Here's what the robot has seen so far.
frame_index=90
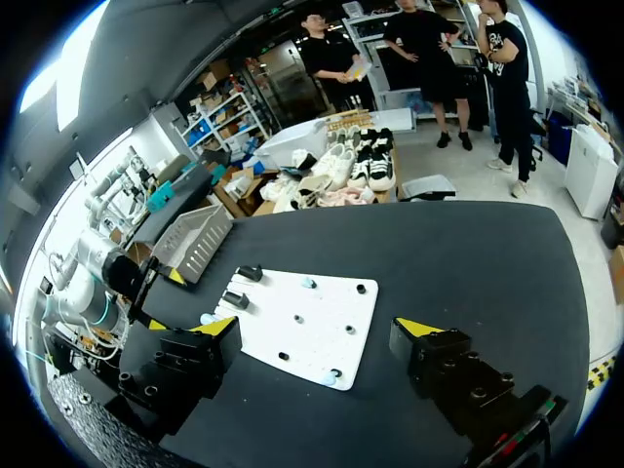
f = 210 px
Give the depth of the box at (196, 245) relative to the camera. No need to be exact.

About 48 cm.

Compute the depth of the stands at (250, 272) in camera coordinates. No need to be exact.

About 37 cm.

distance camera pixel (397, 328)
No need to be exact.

About 9 cm.

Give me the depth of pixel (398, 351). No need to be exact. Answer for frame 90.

About 9 cm.

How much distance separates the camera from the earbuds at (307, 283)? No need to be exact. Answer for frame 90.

About 31 cm.

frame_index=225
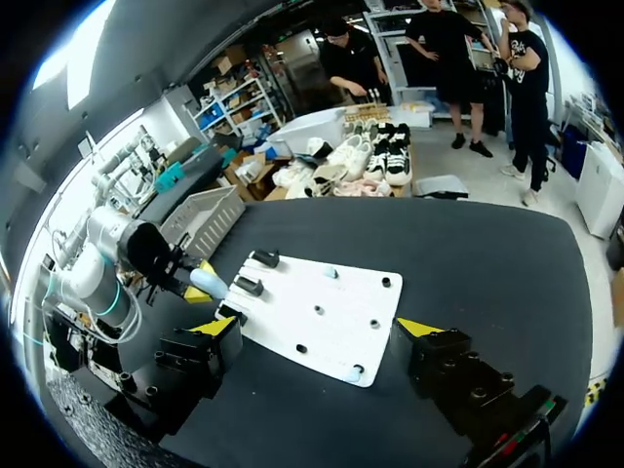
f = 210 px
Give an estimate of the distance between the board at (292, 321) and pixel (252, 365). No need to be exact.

About 10 cm.

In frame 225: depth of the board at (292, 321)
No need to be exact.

About 28 cm.

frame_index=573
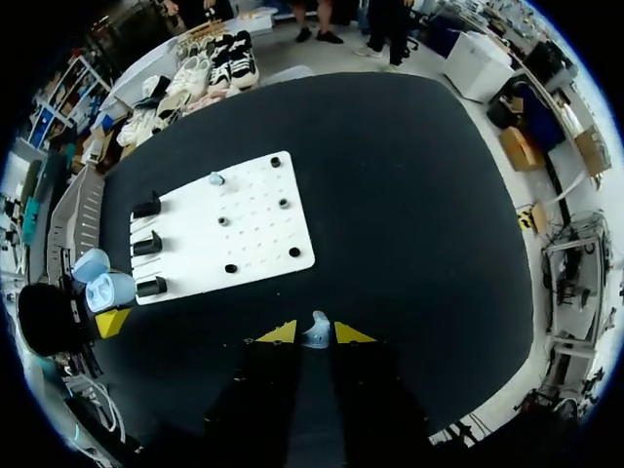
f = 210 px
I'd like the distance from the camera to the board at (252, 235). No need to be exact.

About 24 cm.

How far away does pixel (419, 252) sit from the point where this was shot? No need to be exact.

About 24 cm.

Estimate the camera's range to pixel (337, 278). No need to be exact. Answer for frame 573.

About 24 cm.

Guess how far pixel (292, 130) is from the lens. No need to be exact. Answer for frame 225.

About 109 cm.

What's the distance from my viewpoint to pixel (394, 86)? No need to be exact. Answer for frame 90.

About 194 cm.

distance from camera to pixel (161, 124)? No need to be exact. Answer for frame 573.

About 48 cm.

